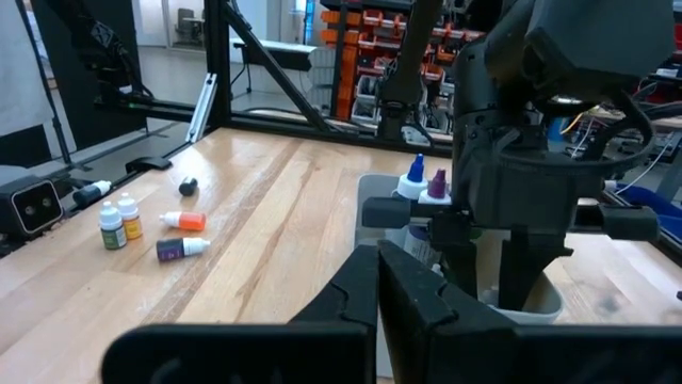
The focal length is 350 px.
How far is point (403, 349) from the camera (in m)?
0.07
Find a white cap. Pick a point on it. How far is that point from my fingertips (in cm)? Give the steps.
Where the fingertips would meet: pixel (376, 253), depth ≈ 10.9 cm
White cap: pixel (110, 214), depth ≈ 32.7 cm
Ahead = object depth − fingertip depth = 32.7 − 10.9 = 21.8 cm
Right of the fingertips ≈ -23.2 cm
Down from the fingertips ≈ 0.1 cm
Distance = √(ahead² + right² + down²) = √(21.8² + (-23.2)² + 0.1²) = 31.8 cm
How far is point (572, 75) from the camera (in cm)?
16.1
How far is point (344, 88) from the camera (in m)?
2.46
